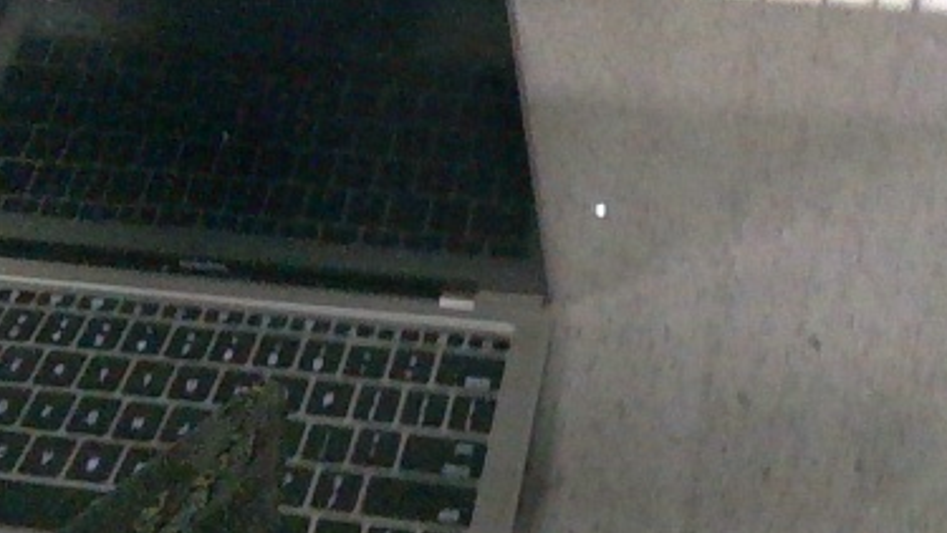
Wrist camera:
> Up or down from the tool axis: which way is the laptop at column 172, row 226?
Move down.
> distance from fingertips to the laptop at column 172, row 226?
About 364 millimeters from the laptop at column 172, row 226.
